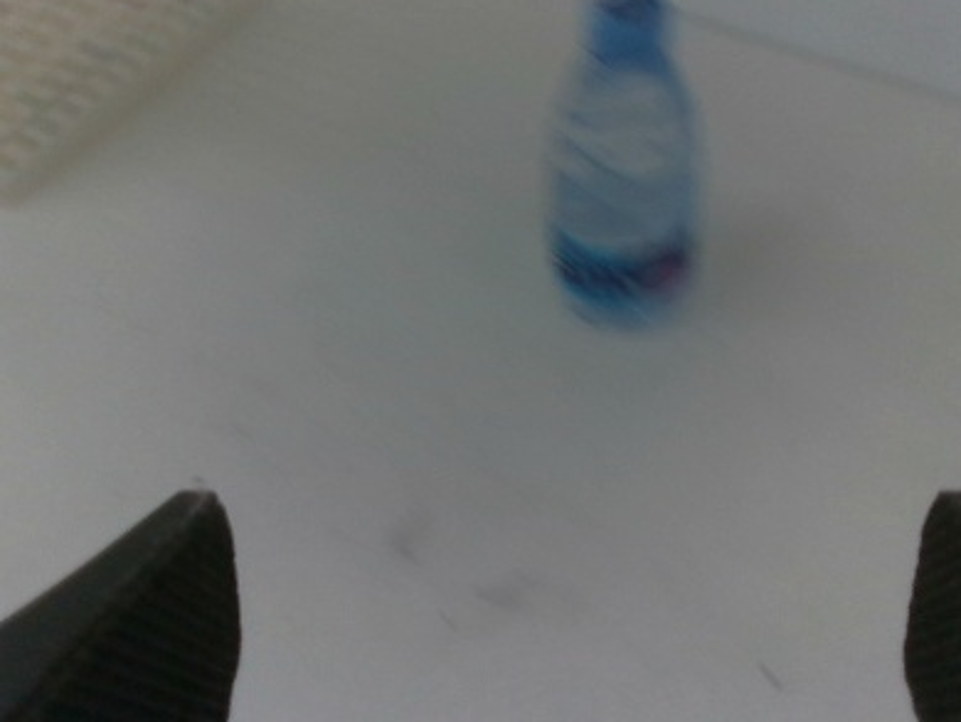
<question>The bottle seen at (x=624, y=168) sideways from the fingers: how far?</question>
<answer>3.7 centimetres to the right, roughly.</answer>
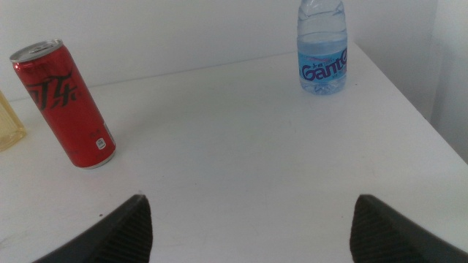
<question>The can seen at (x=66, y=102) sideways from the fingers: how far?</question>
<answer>19.3 centimetres to the left, roughly.</answer>
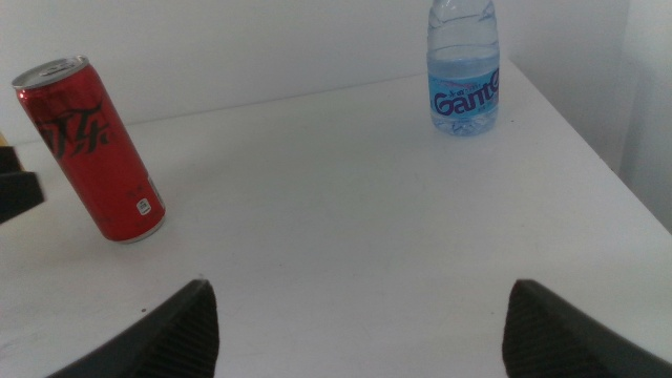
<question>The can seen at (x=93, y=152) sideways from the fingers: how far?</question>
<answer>19.3 centimetres to the left, roughly.</answer>
